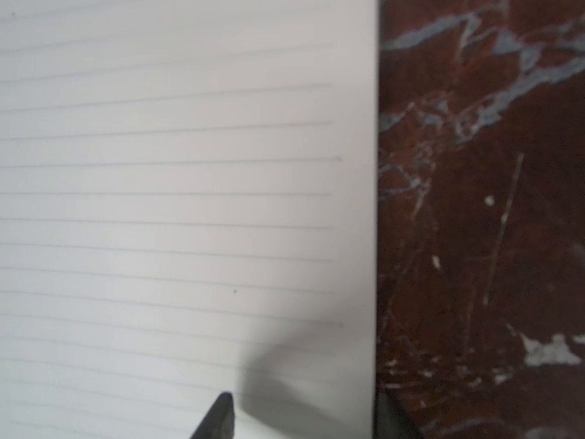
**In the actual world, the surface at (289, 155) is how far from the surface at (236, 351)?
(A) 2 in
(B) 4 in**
(A) 2 in

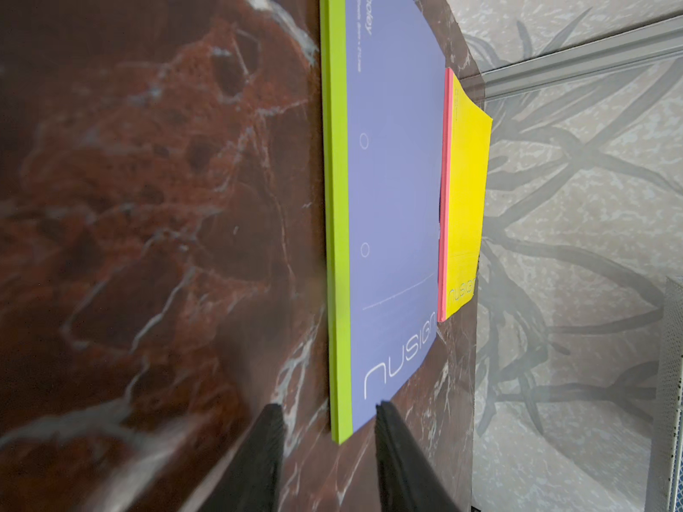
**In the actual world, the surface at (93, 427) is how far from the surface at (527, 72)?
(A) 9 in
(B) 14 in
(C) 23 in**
(C) 23 in

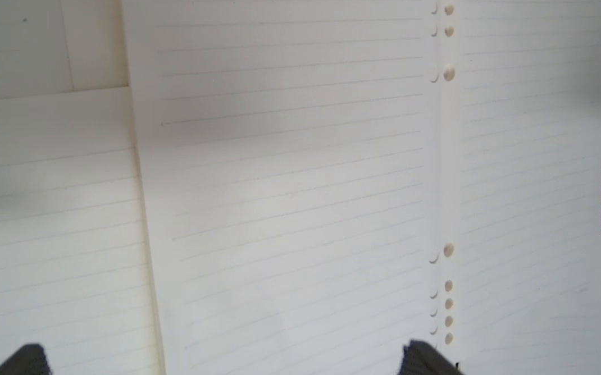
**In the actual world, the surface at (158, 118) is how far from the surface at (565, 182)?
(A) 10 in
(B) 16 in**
(A) 10 in

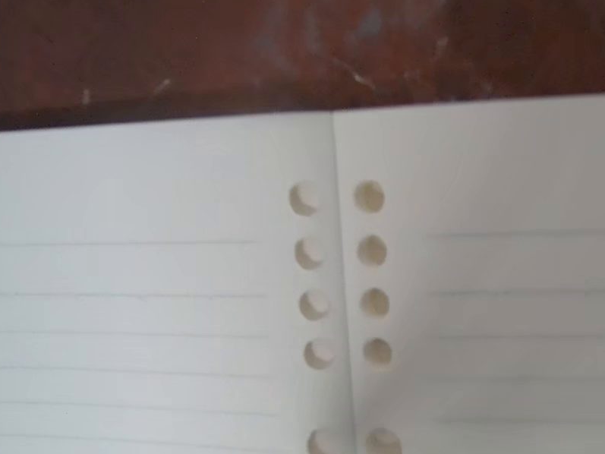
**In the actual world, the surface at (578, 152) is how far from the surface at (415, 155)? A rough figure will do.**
1 in.

